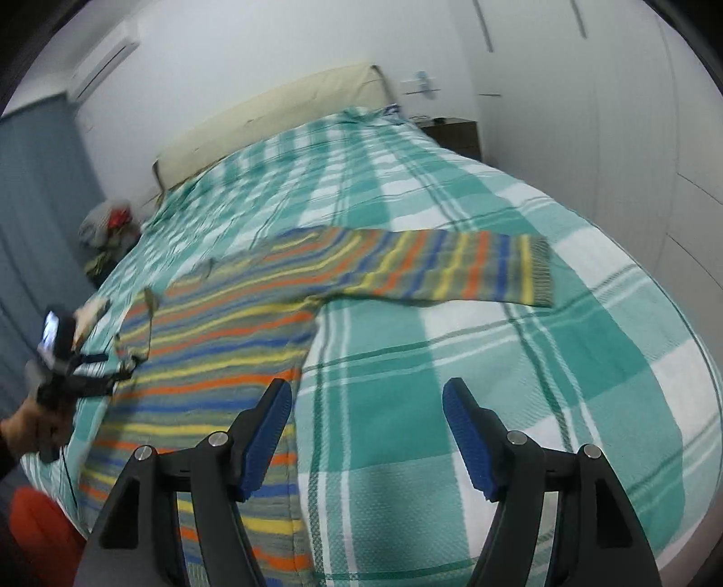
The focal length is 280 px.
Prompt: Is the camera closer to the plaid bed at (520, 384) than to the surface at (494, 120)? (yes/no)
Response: Yes

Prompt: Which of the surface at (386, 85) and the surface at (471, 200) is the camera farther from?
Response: The surface at (386, 85)

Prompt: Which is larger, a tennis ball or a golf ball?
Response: A tennis ball.

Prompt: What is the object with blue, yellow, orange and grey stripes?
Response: It is a long-sleeved striped knit top.

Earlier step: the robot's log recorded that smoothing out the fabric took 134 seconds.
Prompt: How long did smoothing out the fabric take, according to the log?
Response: Smoothing out the fabric took 134 seconds.

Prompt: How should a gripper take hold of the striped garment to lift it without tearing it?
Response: Pinch a fold of the fabric gently and lift it slowly.

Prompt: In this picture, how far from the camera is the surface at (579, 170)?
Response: 30.8 inches

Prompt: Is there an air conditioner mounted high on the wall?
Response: Yes, there is.

